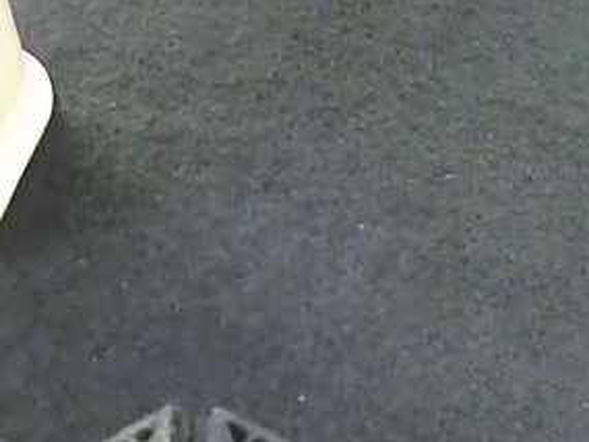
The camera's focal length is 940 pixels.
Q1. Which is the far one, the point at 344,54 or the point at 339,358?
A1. the point at 344,54

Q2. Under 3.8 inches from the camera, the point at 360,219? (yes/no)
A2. no

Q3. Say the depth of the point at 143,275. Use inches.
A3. approximately 7 inches

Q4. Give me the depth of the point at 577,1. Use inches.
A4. approximately 9 inches

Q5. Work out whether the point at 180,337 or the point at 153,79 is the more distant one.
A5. the point at 153,79

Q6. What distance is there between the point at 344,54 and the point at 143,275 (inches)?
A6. approximately 3 inches

